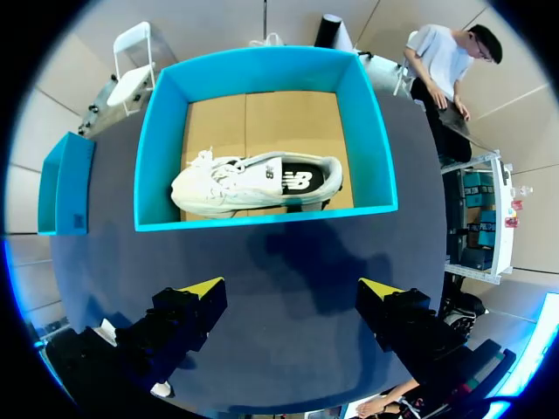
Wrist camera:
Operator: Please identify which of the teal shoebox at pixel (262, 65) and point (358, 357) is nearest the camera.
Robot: the teal shoebox at pixel (262, 65)
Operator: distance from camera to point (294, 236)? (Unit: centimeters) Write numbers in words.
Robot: thirty-five centimetres
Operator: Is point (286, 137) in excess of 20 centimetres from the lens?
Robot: yes
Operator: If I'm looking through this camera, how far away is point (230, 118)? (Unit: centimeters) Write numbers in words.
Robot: thirty-four centimetres
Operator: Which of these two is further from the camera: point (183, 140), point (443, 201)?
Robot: point (443, 201)
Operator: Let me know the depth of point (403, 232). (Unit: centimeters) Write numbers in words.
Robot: thirty-seven centimetres
